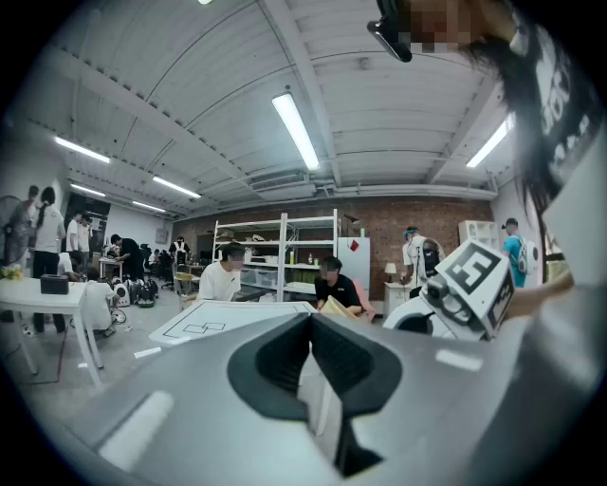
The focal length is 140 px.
From the camera's viewpoint, the closer of the white table at pixel 213,319 and the spot at 323,159 is the white table at pixel 213,319.
Of the spot at 287,137 and the spot at 367,197, the one farther from the camera is the spot at 367,197.
Seen from the camera, the spot at 264,232 lies at a depth of 367 centimeters.
Measured from the camera, the spot at 321,301 is 170 centimeters away.
